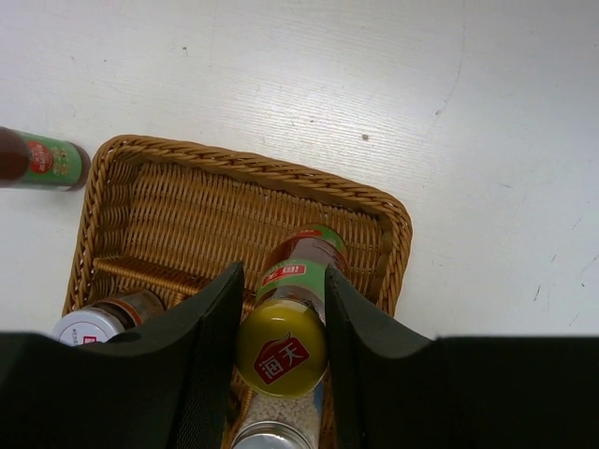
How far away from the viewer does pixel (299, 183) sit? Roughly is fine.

around 32 cm

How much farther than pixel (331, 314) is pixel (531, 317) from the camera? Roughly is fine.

around 25 cm

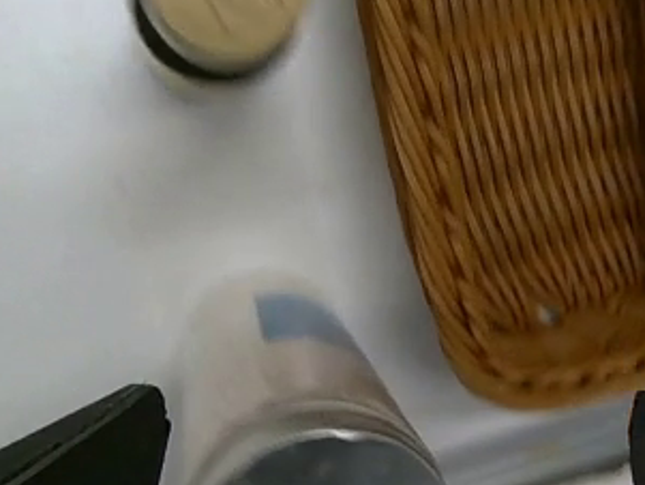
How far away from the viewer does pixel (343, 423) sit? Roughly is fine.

around 17 cm

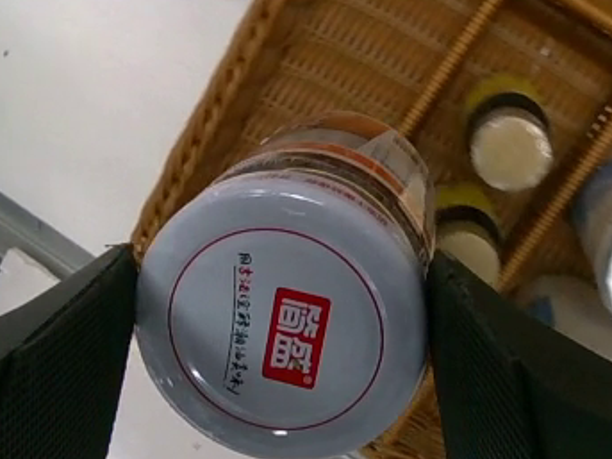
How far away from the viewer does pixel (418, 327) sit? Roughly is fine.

around 14 cm

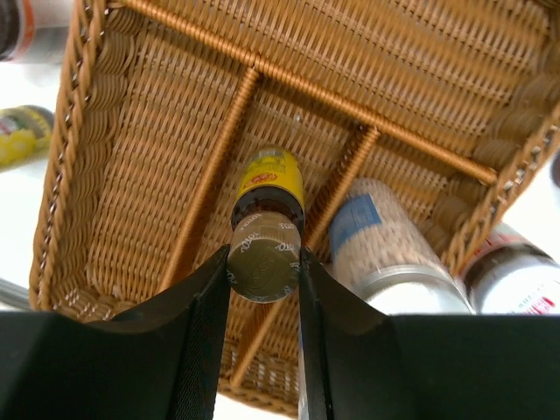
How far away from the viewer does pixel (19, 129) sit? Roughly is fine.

around 24 cm

